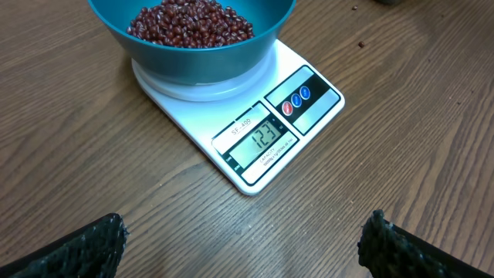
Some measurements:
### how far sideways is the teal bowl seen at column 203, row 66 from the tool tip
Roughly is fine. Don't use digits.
Left by three centimetres.

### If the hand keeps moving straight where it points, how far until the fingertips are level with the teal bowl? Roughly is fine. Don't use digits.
Twelve centimetres.

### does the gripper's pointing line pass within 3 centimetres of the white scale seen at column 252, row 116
Yes.

